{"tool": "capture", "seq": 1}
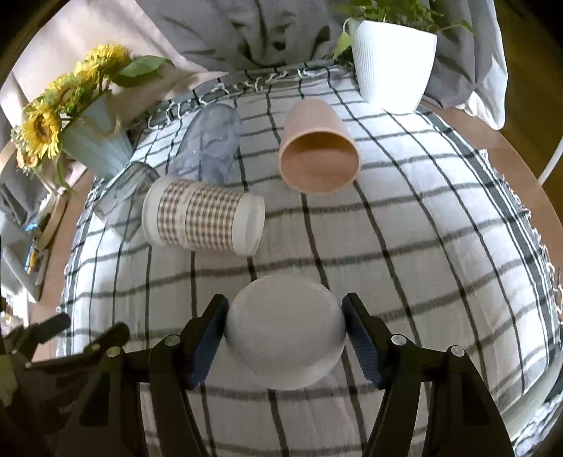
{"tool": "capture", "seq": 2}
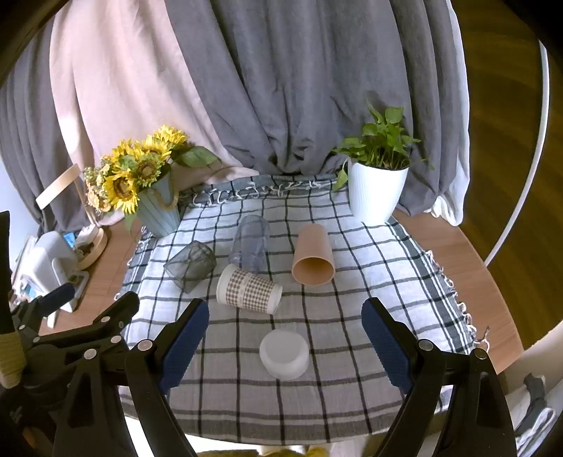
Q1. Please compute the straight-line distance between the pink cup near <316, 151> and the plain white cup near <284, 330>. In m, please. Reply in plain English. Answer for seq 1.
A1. As the crow flies, the pink cup near <316, 151> to the plain white cup near <284, 330> is 0.175 m.

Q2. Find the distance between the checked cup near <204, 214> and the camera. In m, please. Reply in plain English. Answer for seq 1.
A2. The checked cup near <204, 214> is at a depth of 0.154 m.

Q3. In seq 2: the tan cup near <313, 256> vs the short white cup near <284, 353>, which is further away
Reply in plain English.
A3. For the tan cup near <313, 256> versus the short white cup near <284, 353>, the deeper object is the tan cup.

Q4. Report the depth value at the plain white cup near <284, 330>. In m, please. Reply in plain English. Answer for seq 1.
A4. From where the picture was taken, the plain white cup near <284, 330> is about 0.089 m away.

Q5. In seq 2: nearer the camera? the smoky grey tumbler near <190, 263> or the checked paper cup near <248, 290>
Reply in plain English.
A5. Looking at the smoky grey tumbler near <190, 263> and the checked paper cup near <248, 290>, what sits nearer the lens is the checked paper cup.

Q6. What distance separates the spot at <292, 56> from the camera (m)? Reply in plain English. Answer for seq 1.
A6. Seen from the camera, the spot at <292, 56> lies at a depth of 0.327 m.

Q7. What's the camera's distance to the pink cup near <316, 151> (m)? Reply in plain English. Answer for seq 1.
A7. From the lens, the pink cup near <316, 151> is about 0.203 m away.

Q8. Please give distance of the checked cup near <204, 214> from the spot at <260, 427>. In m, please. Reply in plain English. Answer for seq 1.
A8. The spot at <260, 427> lies at a distance from the checked cup near <204, 214> of about 0.171 m.

